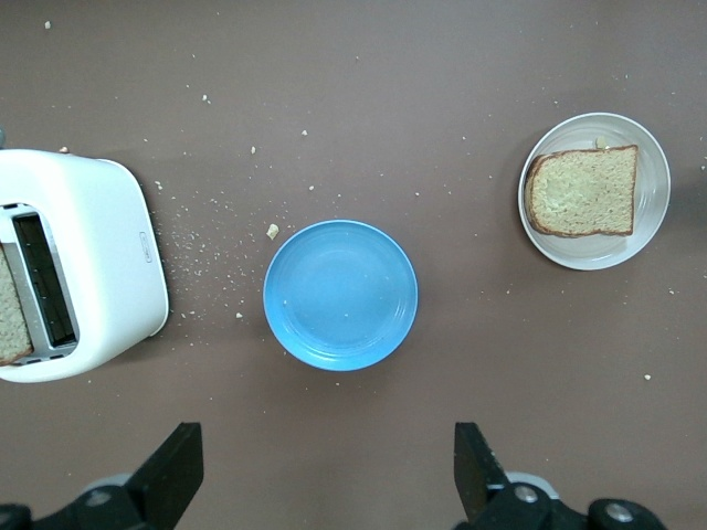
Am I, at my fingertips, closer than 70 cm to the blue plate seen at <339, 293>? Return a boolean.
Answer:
true
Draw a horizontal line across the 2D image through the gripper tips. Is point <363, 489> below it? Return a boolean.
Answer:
true
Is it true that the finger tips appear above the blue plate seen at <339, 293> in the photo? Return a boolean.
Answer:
false
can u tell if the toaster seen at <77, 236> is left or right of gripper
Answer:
left
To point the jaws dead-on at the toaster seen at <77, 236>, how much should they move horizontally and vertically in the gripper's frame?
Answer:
0.252 m to the left, 0.073 m up
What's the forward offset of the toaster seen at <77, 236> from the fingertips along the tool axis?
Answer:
0.241 m
